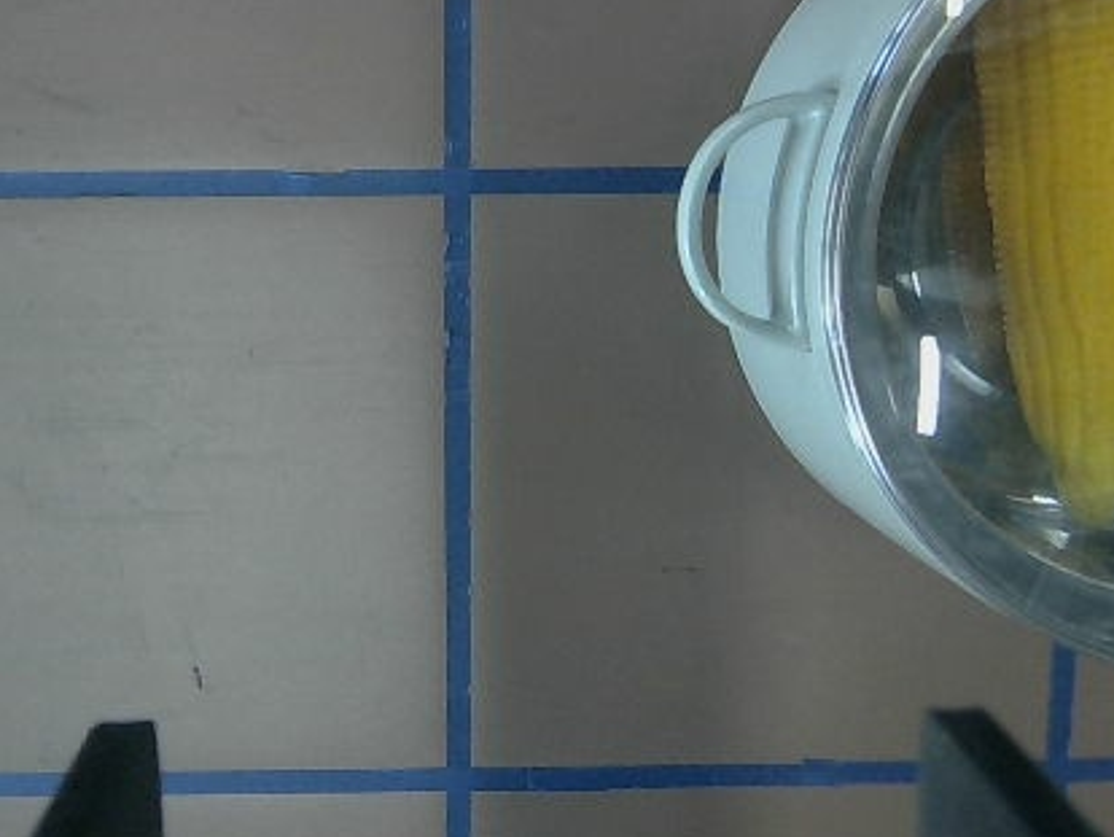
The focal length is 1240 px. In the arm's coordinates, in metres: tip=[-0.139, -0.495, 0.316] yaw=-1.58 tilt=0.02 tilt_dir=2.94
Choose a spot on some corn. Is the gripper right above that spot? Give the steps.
Corn: at (1066, 44)
Spot straight below the gripper: (468, 347)
Gap right in the picture ≈ 0.175 m
Gap up in the picture ≈ 0.105 m
Picture right, in the arm's axes = (cos(yaw), sin(yaw)) = (cos(-1.58), sin(-1.58)) = (-0.009, -1.000)
Picture up, in the arm's axes = (-sin(yaw), cos(yaw)) = (1.000, -0.009)
Move = gap right × picture right + gap up × picture up = 0.175 × (-0.009, -1.000) + 0.105 × (1.000, -0.009) = (0.103, -0.176) m
New position = tip + move = (-0.139, -0.495) + (0.103, -0.176) = (-0.036, -0.671) m
Length of the move = √(0.103² + (-0.176)²) = 0.204 m
Lined up (within 0.02 m)? 0.204 ≥ 0.02, so no
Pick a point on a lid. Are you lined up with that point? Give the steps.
Lid: at (1056, 265)
Spot straight below the gripper: (468, 347)
Gap right in the picture ≈ 0.180 m
Gap up in the picture ≈ 0.039 m
Picture right, in the arm's axes = (cos(yaw), sin(yaw)) = (cos(-1.58), sin(-1.58)) = (-0.009, -1.000)
Picture up, in the arm's axes = (-sin(yaw), cos(yaw)) = (1.000, -0.009)
Move = gap right × picture right + gap up × picture up = 0.180 × (-0.009, -1.000) + 0.039 × (1.000, -0.009) = (0.037, -0.180) m
New position = tip + move = (-0.139, -0.495) + (0.037, -0.180) = (-0.102, -0.675) m
Length of the move = √(0.037² + (-0.180)²) = 0.184 m
Lined up (within 0.02 m)? 0.184 ≥ 0.02, so no
